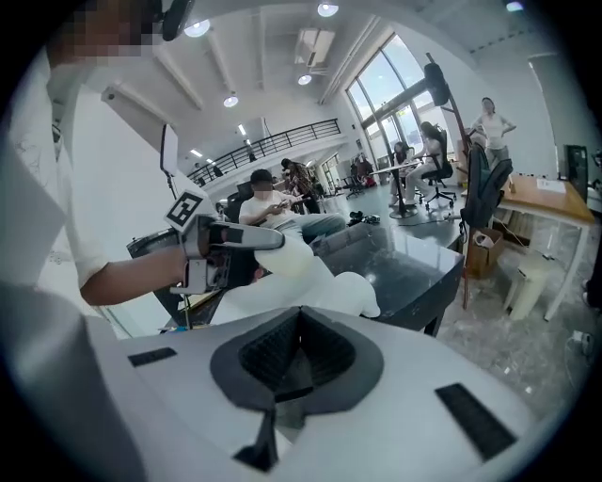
| the soap located at (288, 258) observed depth | 0.2 m |
| pixel (361, 217) observed depth | 2.0 m |
| pixel (322, 112) observed depth | 4.9 m |
